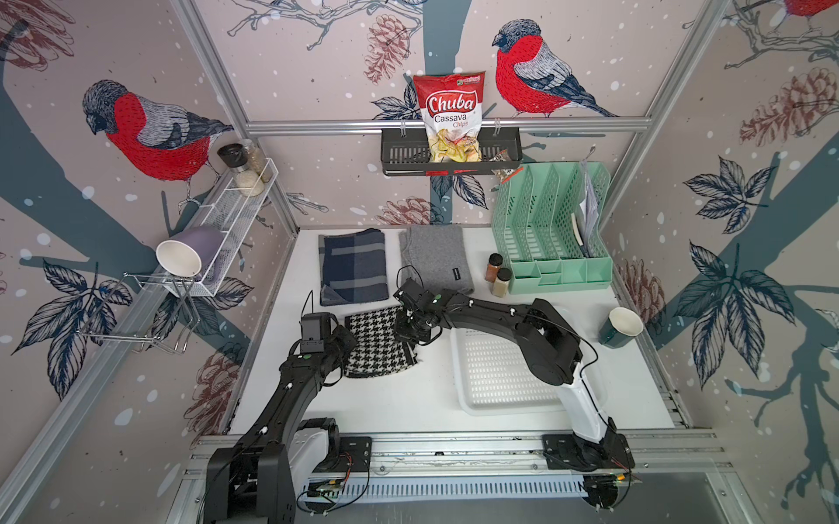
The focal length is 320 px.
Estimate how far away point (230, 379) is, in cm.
89.5
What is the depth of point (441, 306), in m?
0.682
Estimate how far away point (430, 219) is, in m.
1.270
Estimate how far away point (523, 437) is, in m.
0.783
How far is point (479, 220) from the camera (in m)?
1.267
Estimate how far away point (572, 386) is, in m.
0.559
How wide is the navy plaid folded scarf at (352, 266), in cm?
22.9
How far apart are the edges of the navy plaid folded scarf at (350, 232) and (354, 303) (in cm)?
30.0
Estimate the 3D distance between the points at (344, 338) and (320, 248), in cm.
45.9
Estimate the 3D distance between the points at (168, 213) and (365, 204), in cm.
62.1
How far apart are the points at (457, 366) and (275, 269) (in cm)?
77.3
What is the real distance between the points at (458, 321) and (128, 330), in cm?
60.1
